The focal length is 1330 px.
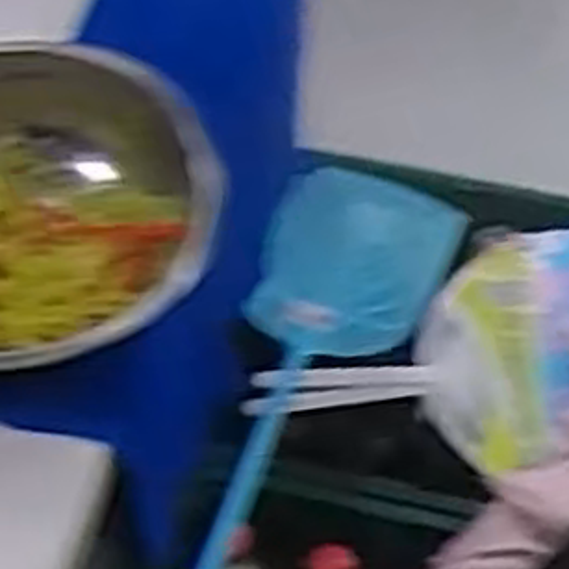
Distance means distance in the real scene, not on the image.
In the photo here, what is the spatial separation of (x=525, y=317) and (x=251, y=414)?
0.672ft

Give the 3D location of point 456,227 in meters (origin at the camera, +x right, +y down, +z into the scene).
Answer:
(0.129, -0.043, 0.994)

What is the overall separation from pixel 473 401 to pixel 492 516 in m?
0.125

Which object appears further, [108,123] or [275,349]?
[275,349]

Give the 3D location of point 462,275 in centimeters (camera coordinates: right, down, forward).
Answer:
(12.7, -0.7, 94.5)

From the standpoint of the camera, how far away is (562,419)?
33.33 inches

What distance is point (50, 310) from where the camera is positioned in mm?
657

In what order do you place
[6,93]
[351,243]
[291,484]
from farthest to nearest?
[351,243]
[291,484]
[6,93]

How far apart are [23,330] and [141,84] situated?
0.493ft

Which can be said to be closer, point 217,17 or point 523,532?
point 523,532

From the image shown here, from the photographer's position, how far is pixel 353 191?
1006 mm

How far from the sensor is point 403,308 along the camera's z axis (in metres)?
0.942

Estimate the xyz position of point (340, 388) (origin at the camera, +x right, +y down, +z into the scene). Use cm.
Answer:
(3.8, 7.0, 90.2)

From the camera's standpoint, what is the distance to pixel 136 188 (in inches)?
28.76

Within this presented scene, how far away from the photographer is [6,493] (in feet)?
2.185

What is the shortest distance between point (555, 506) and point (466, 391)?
0.144 metres

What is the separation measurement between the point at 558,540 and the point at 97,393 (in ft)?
1.274

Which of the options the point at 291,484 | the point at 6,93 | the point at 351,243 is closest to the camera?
the point at 6,93

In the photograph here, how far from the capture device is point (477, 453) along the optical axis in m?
0.882

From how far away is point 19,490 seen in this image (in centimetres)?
66.5

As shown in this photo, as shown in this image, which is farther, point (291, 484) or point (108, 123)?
point (291, 484)

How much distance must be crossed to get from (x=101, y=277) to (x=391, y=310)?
0.327 m

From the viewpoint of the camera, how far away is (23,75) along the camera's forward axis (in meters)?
0.723
